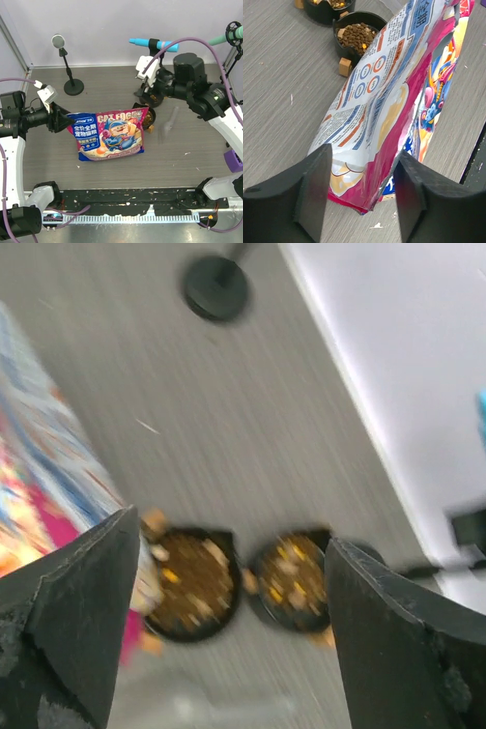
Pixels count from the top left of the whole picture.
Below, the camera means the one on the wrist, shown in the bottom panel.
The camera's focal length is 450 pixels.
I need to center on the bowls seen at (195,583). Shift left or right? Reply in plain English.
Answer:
Left, that's it.
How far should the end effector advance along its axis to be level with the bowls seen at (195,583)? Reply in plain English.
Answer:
About 15.5 centimeters, forward only.
